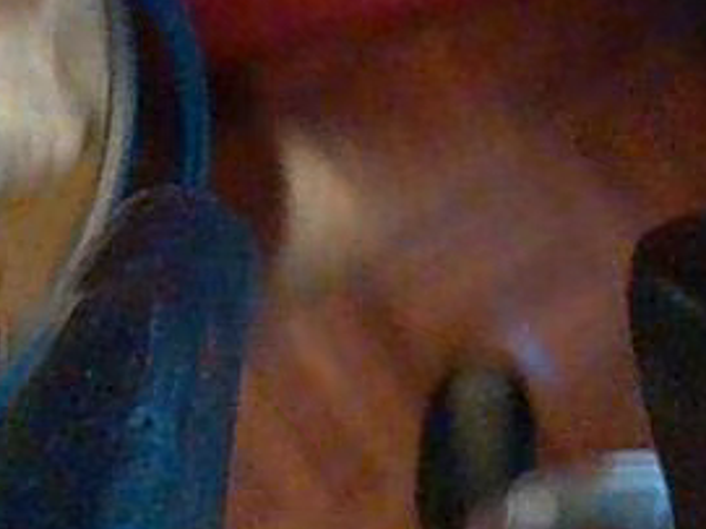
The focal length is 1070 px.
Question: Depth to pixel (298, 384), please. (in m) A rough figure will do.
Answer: 0.65 m, roughly.

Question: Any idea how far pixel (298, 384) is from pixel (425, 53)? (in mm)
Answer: 222 mm

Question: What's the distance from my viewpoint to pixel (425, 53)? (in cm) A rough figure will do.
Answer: 66 cm from the camera.

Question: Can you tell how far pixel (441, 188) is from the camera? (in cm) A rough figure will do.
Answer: I'd estimate 66 cm.

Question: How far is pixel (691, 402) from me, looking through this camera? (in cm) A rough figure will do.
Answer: I'd say 9 cm.

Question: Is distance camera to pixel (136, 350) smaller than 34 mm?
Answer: no

